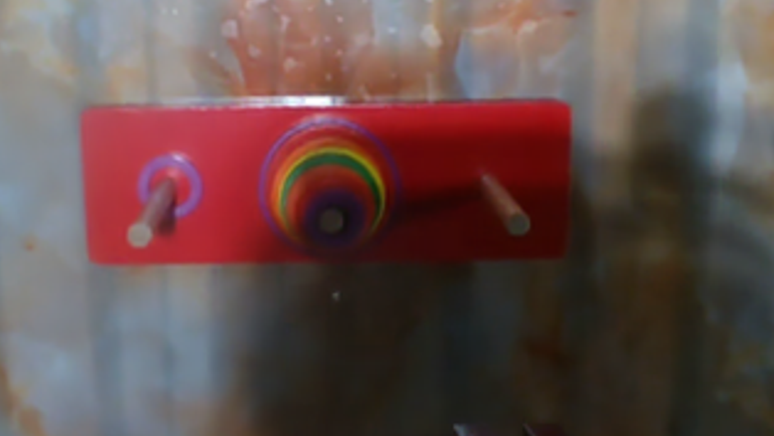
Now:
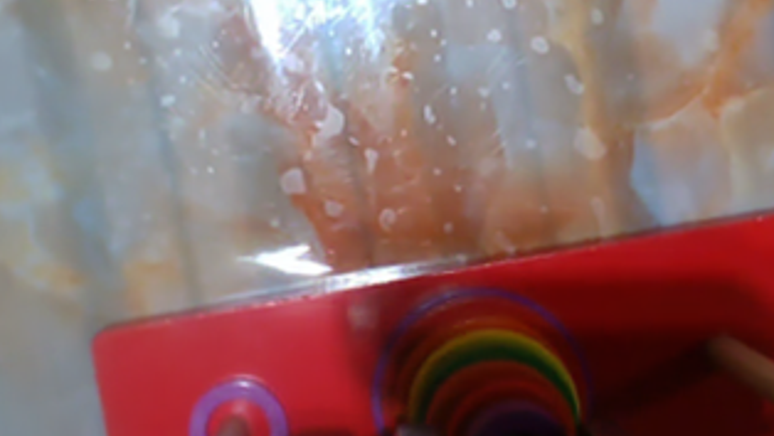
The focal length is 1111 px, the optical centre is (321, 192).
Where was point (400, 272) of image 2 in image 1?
[291, 101]
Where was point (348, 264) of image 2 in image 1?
[258, 91]
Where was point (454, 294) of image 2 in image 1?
[323, 121]
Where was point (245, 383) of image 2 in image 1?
[178, 157]
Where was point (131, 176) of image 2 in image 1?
[120, 6]
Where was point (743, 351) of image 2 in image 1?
[494, 184]
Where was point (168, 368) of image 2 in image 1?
[128, 139]
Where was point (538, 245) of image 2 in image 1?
[385, 98]
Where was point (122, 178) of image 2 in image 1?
[113, 7]
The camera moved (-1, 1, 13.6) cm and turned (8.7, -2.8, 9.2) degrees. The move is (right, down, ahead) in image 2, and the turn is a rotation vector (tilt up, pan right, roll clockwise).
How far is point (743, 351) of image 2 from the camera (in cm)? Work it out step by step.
In image 1: (494, 184)
Lens distortion: small
Without the rotation = (494, 184) rotated by (-8.7, 2.8, -9.2) degrees = (562, 321)
Disparity in x = 562 - 743 = -181 px
Pixels from centre = 562 - 321 = 241 px
Depth = (focal length · move right - pixels from centre · move ahead) / disparity = (1111 · (-1) - 241 · 13.6) / (-181) = (-1111 - 3277.6) / (-181) = -4388.6 / (-181) = 24.2 cm
